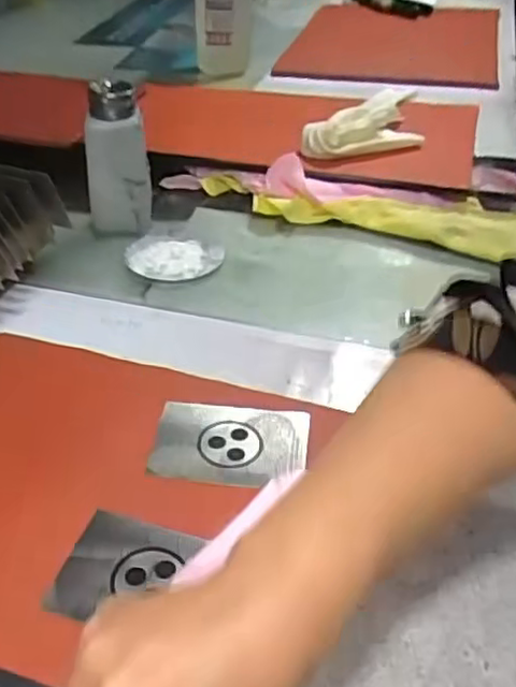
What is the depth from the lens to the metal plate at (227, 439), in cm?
40.7
